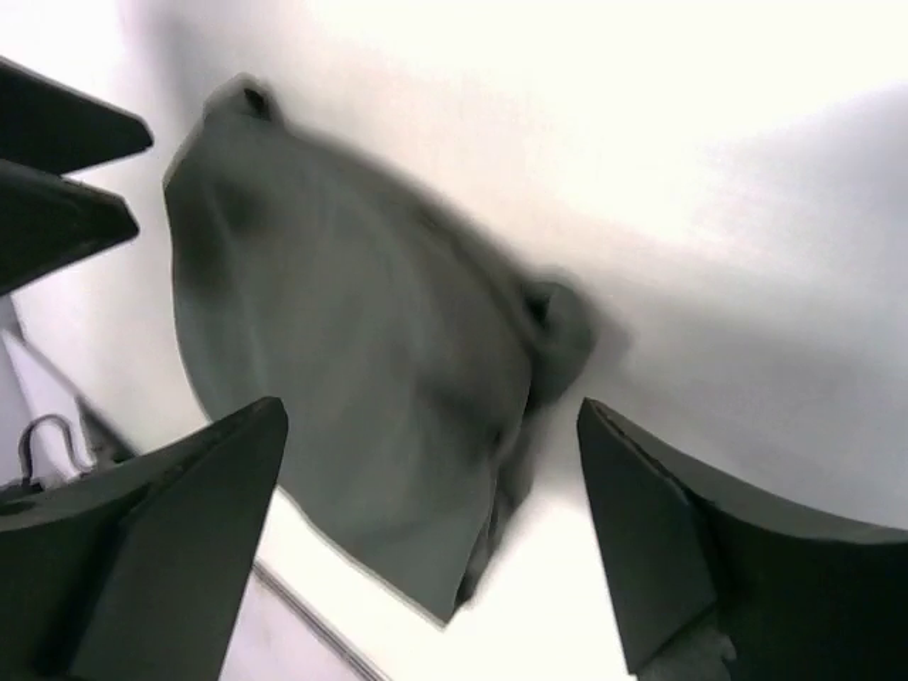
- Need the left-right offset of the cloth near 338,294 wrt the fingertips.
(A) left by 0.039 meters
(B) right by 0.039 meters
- A
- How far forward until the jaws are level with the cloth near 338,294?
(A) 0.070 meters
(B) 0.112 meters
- A
